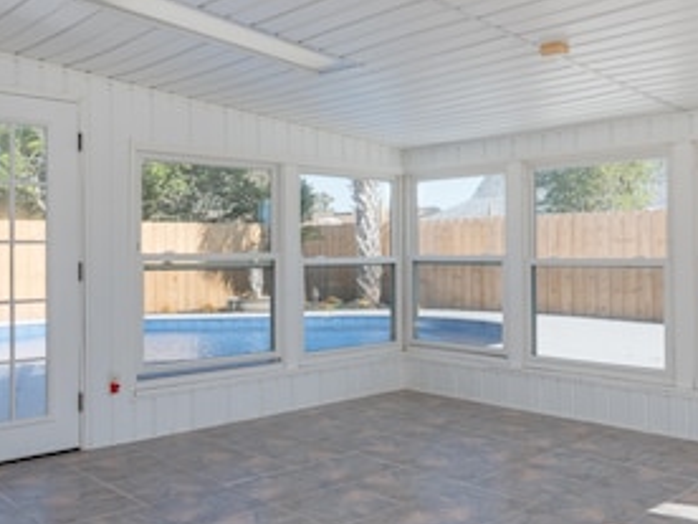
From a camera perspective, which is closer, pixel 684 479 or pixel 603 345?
pixel 684 479

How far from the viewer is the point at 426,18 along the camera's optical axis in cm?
348

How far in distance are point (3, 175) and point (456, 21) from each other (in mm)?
2998

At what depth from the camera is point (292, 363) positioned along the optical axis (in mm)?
6285

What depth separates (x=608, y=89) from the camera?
15.0ft

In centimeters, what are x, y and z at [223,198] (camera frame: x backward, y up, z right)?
(-595, 51, -98)

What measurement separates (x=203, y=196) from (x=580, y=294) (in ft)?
10.2

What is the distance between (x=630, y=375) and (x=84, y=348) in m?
3.88

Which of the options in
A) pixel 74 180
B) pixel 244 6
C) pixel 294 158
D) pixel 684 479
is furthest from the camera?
pixel 294 158

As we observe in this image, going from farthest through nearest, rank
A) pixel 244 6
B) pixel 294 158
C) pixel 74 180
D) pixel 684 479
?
pixel 294 158 > pixel 74 180 > pixel 684 479 > pixel 244 6

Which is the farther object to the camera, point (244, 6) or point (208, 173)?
point (208, 173)

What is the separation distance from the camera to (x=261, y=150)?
6.05 m

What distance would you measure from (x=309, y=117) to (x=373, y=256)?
5.41 ft

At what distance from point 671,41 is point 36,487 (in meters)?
4.15

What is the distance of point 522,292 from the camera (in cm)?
621

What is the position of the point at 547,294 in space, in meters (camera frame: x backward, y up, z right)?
(-6.13, -0.27, 1.69)

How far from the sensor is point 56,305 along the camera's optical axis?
16.2ft

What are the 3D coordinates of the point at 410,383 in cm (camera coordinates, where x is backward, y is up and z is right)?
(-720, -117, 62)

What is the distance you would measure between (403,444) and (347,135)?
2890 mm

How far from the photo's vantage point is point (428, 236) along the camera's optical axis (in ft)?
23.5

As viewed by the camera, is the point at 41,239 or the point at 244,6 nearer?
the point at 244,6

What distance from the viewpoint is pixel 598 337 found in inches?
227

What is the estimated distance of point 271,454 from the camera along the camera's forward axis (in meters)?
4.91
